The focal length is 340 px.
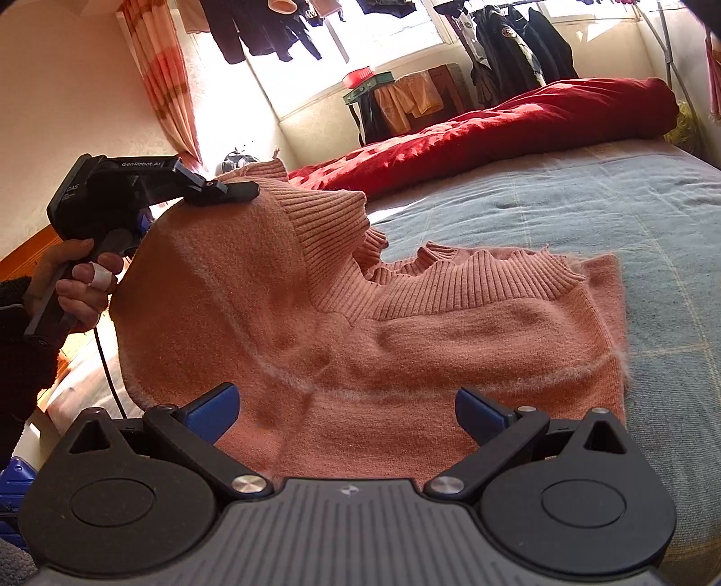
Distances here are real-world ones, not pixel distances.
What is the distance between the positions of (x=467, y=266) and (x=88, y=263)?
348 mm

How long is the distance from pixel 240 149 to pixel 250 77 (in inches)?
35.02

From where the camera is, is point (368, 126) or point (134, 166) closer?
point (134, 166)

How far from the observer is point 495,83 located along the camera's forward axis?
142.4 centimetres

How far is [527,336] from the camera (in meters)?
0.221

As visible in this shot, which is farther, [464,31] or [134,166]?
[464,31]

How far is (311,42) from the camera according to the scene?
1.872 meters

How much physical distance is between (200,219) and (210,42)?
276.4 centimetres

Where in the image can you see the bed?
[586, 203]

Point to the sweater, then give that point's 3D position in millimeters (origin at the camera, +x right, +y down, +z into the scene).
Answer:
(405, 342), at (46, 27, 273)

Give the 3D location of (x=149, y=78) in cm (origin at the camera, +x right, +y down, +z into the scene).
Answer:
(-119.3, -138.0, 137.0)

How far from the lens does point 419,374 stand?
24.1 cm

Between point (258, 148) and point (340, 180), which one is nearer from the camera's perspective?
point (340, 180)

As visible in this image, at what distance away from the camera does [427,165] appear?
0.755 metres

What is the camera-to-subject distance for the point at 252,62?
2.290 m

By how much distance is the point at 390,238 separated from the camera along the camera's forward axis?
0.571 metres

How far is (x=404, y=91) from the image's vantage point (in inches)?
62.44

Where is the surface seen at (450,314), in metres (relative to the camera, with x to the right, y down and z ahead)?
(0.086, 0.004, 0.280)

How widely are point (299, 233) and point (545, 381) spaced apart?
21.9 centimetres
